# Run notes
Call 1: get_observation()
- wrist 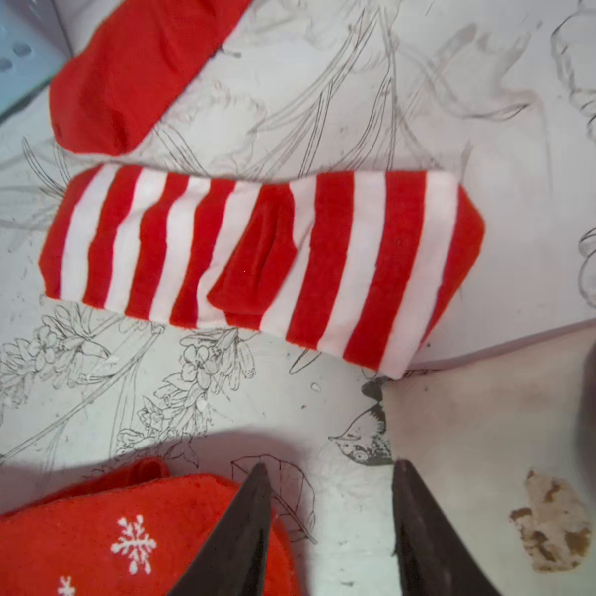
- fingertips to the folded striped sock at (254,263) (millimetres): 93
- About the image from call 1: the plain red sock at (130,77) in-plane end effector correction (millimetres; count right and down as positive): [-123, -106]
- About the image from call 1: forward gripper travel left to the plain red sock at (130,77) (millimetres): 171
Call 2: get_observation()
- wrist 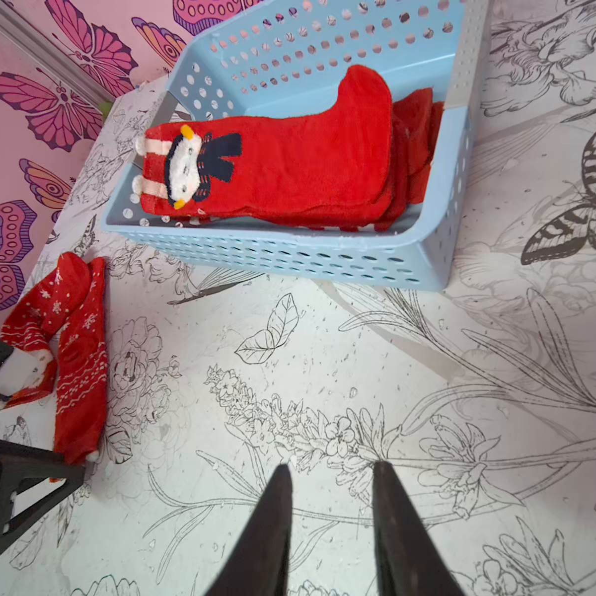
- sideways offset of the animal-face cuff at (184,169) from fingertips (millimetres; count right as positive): -134
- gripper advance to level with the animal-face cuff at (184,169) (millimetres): 252
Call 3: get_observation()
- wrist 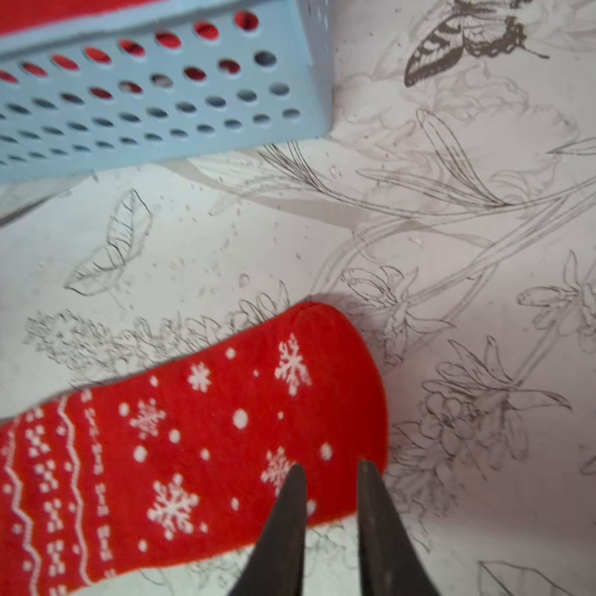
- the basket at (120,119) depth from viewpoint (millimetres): 158
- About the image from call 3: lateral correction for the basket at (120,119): left
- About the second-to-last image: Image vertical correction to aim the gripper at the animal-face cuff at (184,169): up
